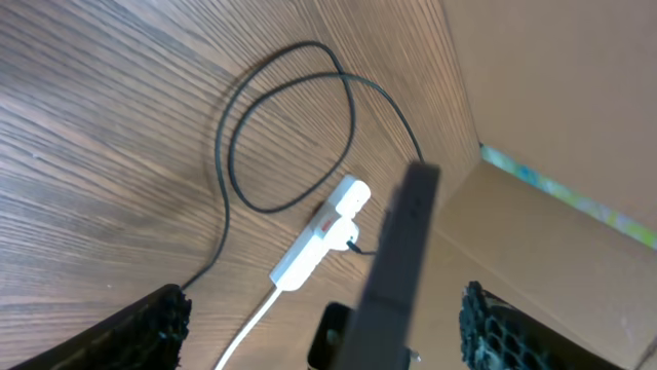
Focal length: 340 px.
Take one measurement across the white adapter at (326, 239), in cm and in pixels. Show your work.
Actual span ≈ 20.5 cm
Edge pixels: (288, 290), (367, 186)
Span in the image = √((367 - 288)² + (290 - 186)²) = 131 px
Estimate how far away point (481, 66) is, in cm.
51.8
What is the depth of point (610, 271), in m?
0.629
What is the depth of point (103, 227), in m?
0.313
